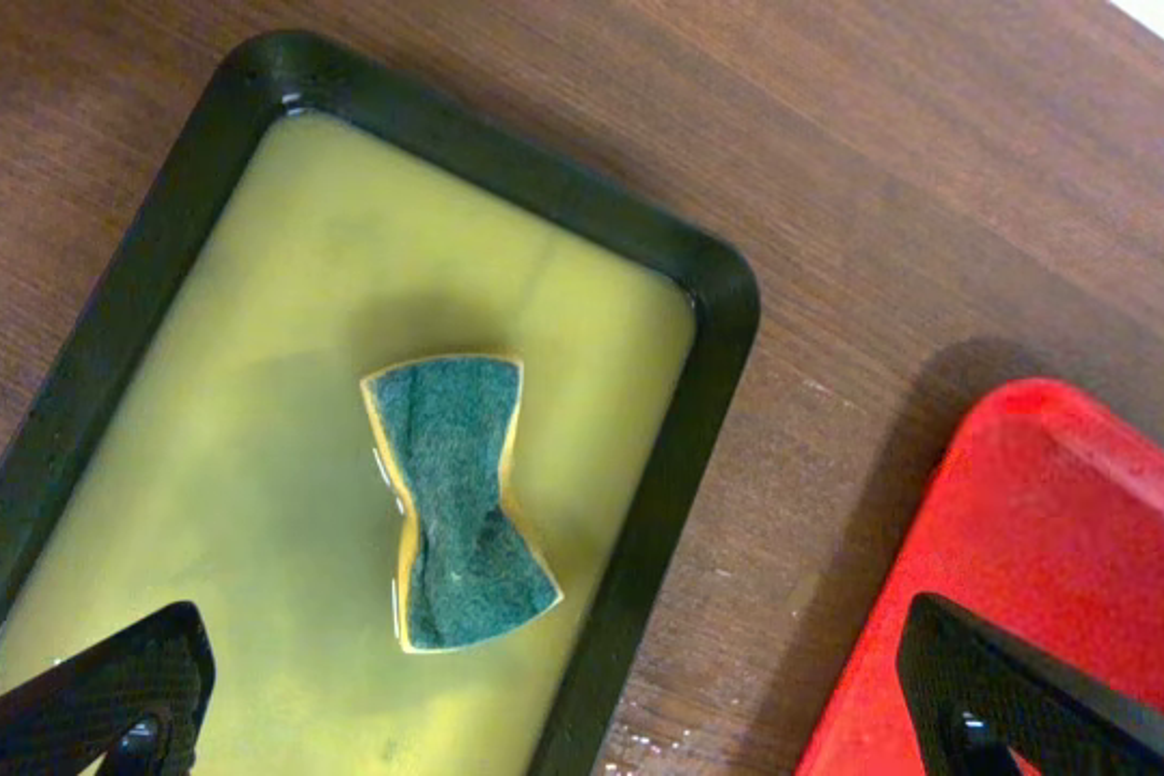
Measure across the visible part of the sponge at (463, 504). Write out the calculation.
Actual span: about 9.1 cm
Edge pixels: (442, 356), (483, 642)
Span in the image = sqrt((483 - 442)^2 + (642 - 356)^2) = 289 px
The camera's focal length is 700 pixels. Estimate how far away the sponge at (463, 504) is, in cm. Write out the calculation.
Depth = focal length * actual span / span in the image = 700 * 9.1 / 289 = 22.0 cm
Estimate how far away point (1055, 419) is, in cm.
30.7
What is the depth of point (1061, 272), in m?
0.324
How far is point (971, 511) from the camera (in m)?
0.297
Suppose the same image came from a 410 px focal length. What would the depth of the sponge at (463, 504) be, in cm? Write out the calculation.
Depth = focal length * actual span / span in the image = 410 * 9.1 / 289 = 12.9 cm
